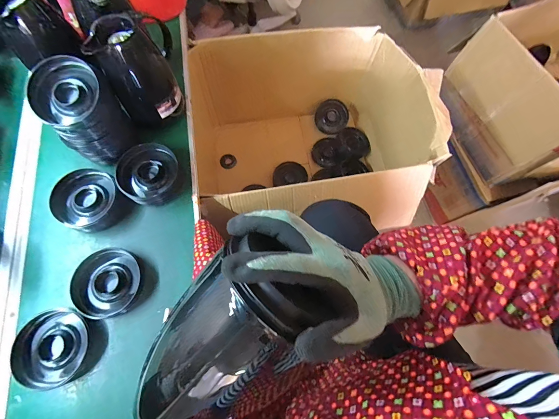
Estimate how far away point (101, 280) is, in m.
0.490
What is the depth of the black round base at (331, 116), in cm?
104.6
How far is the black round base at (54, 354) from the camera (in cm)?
47.0
